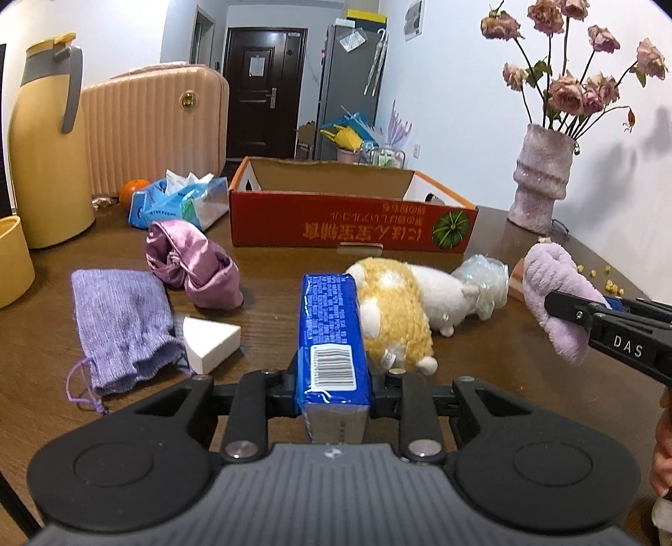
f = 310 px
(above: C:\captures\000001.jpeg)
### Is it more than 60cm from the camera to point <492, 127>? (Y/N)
Y

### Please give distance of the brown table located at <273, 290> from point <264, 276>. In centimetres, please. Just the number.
2.8

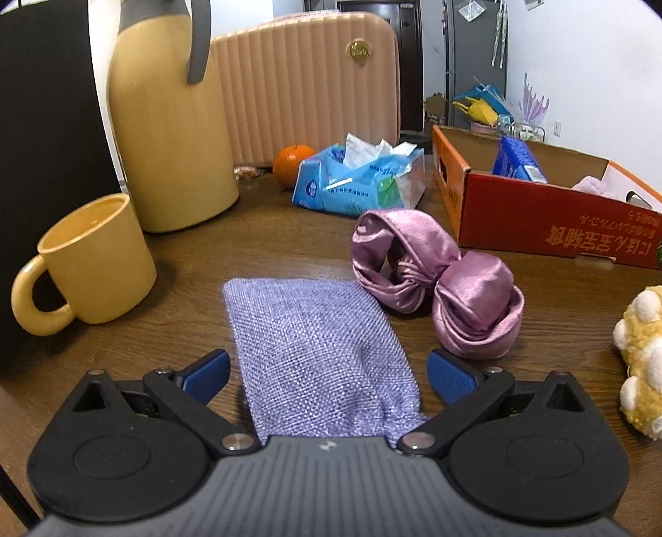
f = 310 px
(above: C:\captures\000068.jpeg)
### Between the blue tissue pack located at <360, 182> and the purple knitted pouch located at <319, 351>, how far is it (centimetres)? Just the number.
21.0

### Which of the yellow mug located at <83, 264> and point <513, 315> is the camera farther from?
yellow mug located at <83, 264>

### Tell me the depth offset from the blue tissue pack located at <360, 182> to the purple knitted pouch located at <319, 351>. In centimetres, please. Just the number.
-16.5

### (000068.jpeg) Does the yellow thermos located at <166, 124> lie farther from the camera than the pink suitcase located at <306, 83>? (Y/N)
N

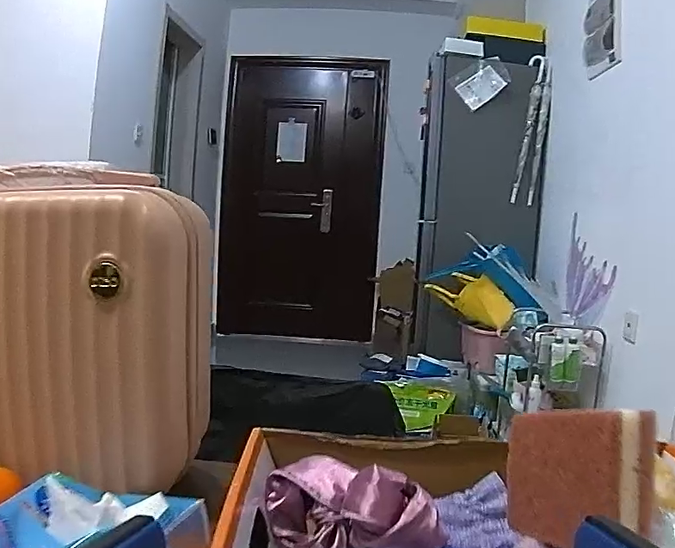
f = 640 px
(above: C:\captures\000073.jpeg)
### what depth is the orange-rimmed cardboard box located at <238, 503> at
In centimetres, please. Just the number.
32.7

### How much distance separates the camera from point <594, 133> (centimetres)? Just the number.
222.7

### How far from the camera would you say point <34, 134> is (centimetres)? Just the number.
255.3

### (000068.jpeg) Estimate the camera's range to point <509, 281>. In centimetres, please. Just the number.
13.7

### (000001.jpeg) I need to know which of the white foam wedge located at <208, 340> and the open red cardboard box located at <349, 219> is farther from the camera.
open red cardboard box

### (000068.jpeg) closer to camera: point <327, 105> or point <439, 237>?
point <439, 237>

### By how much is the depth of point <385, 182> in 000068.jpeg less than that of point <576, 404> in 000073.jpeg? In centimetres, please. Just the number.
170.7

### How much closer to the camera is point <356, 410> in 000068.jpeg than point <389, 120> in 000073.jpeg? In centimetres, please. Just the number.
455.2

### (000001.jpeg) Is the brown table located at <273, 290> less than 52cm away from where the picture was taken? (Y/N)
Y

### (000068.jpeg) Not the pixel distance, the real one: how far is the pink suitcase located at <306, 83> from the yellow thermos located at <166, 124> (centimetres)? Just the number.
20.2

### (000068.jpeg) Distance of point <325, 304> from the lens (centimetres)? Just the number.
16.1

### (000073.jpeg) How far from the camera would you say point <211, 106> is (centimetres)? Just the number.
440.2

